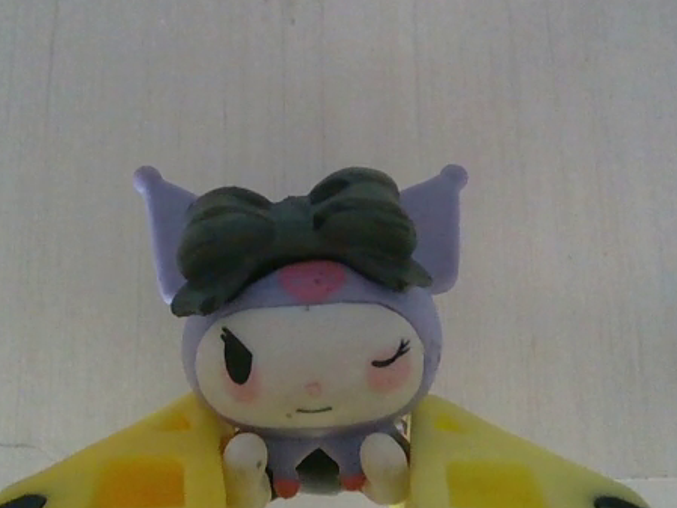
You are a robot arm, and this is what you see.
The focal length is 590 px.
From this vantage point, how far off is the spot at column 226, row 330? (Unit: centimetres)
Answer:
7.3 centimetres
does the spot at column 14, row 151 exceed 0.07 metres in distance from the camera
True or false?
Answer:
True
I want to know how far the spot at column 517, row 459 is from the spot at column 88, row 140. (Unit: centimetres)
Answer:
9.9 centimetres
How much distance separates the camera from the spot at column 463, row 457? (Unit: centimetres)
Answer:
7.5 centimetres
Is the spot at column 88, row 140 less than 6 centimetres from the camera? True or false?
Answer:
False
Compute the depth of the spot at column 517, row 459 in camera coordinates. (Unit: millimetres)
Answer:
74 millimetres
